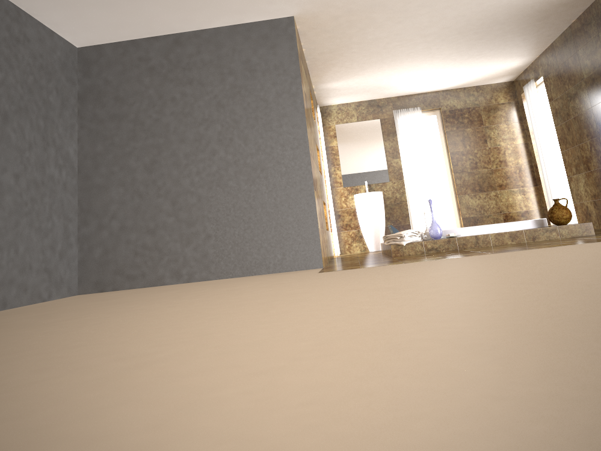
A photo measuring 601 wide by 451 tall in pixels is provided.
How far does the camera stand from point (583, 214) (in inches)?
275

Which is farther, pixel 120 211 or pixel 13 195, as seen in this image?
pixel 120 211

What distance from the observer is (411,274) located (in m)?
3.04

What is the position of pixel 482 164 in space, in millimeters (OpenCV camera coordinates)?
(2980, -986, 8535)

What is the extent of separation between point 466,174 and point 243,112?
15.8 ft

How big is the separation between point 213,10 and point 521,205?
19.8 ft

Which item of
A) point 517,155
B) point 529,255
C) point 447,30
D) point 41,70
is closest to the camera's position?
point 529,255

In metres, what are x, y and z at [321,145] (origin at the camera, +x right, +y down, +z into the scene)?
(0.35, -1.31, 8.60)

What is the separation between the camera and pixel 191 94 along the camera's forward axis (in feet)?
16.7

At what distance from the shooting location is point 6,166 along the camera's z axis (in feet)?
13.4

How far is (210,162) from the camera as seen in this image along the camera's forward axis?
16.6 ft

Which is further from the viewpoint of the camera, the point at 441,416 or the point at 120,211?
the point at 120,211

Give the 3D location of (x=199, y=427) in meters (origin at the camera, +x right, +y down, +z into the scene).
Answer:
(-0.14, 0.27, 0.79)

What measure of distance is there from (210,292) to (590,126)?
17.1 ft

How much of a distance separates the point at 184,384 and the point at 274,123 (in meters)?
4.15

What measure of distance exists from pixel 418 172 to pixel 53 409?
807cm

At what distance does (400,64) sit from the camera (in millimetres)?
6961

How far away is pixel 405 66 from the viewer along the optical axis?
23.3 ft

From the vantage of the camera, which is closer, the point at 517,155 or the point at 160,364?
the point at 160,364

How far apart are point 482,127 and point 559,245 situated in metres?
4.81

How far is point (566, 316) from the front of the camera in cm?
128

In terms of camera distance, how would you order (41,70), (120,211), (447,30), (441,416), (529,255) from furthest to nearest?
(447,30) > (120,211) > (41,70) > (529,255) > (441,416)

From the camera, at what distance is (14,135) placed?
165 inches
